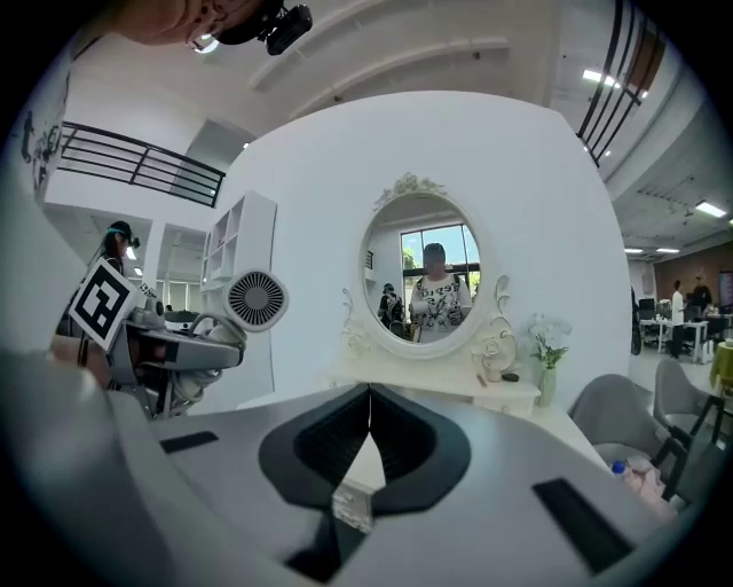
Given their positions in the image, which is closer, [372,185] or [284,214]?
[372,185]

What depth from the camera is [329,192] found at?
878mm

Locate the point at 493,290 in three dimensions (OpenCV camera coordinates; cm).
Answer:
(39.7, -1.3, 48.0)

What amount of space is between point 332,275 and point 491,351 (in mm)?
714

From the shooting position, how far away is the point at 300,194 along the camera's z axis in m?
1.020

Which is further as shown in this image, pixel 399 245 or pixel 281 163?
pixel 281 163

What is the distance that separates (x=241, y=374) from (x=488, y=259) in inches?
59.53

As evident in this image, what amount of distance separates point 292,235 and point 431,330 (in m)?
0.970

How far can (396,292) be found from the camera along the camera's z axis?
0.689 meters

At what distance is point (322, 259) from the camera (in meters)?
0.861

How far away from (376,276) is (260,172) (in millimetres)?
1887

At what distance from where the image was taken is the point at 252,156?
1.746m

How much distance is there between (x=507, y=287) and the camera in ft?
1.509

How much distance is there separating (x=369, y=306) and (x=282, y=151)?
5.682ft

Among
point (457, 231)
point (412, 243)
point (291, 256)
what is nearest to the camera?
point (457, 231)

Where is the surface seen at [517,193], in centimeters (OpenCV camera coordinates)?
(53.6, -36.5, 45.4)

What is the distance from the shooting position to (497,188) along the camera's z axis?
48.5cm

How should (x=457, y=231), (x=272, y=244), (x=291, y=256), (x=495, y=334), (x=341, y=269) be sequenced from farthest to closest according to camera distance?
(x=272, y=244) > (x=291, y=256) > (x=341, y=269) > (x=457, y=231) > (x=495, y=334)

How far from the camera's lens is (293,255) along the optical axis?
1.001 metres

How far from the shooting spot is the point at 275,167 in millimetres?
1293

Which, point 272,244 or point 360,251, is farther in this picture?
point 272,244

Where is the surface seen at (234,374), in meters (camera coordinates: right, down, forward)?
(-0.953, 0.567, 0.988)

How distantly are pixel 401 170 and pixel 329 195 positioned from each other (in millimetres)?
421
